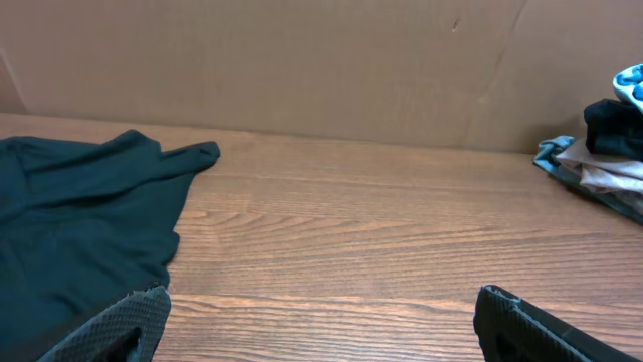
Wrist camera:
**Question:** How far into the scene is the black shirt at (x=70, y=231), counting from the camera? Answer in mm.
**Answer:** 306 mm

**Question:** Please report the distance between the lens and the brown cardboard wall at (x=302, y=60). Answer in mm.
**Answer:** 541 mm

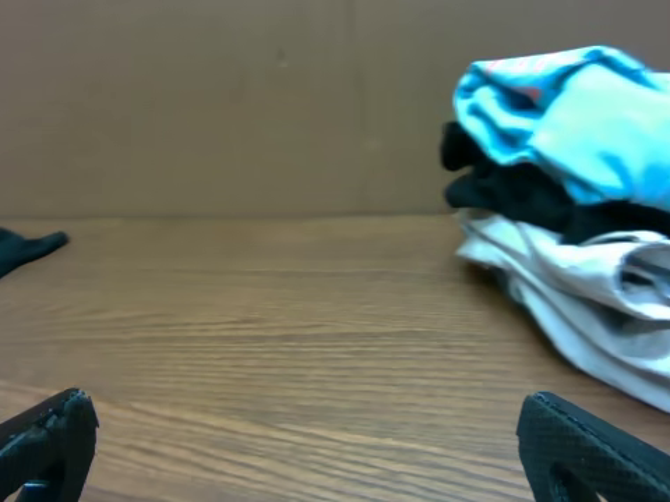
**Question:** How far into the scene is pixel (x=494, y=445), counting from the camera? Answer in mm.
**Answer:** 298 mm

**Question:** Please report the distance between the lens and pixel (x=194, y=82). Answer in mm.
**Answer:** 591 mm

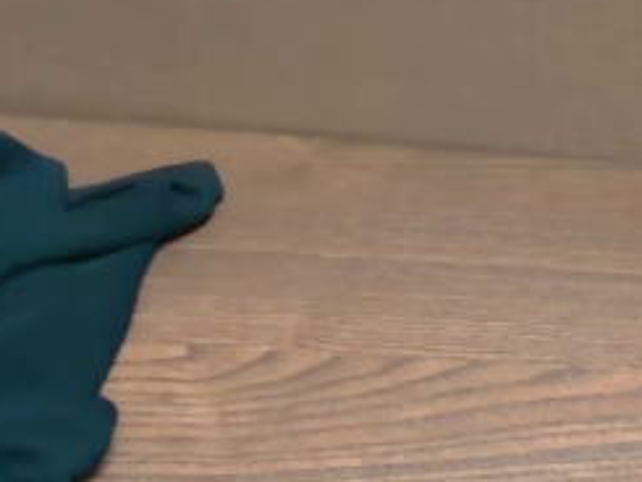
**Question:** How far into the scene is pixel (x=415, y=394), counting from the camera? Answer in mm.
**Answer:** 378 mm

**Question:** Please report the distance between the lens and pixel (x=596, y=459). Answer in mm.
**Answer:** 338 mm

